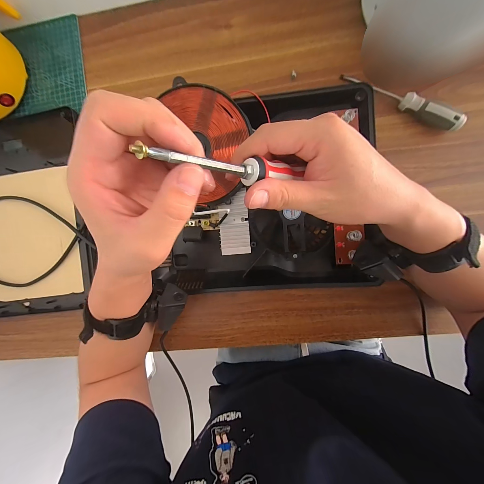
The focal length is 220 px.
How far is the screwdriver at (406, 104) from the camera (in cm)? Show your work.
Edge pixels: (341, 74), (461, 126)
True size across the line of sight ≈ 19.3 cm
Apparent size = √((461 - 341)² + (126 - 74)²) = 131 px
Distance from the camera = focal length × true size / apparent size = 220 × 19.3 / 131 = 32.4 cm
